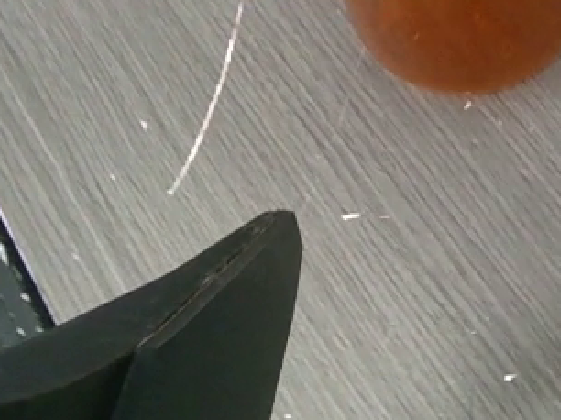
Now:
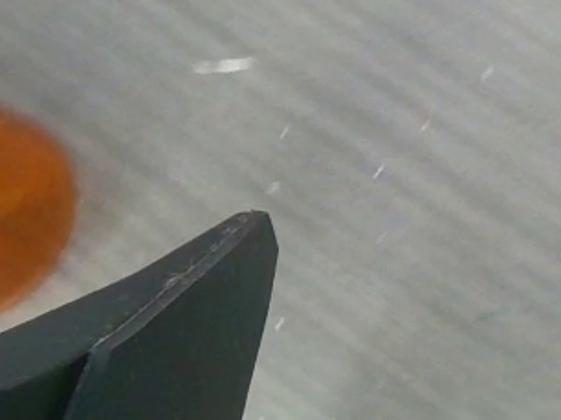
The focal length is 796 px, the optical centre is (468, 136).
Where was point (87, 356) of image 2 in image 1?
on the gripper
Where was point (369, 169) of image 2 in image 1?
out of view
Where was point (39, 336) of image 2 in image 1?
on the gripper
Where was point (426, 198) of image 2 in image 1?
out of view
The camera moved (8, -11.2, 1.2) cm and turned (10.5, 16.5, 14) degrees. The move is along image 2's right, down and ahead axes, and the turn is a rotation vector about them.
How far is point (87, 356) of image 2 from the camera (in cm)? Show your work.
Match in image 1: it moves with the camera, so can't triangulate
Estimated depth ≈ 8.1 cm
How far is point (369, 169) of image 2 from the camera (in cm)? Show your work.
Match in image 1: out of view, so can't triangulate
Estimated depth ≈ 32.3 cm
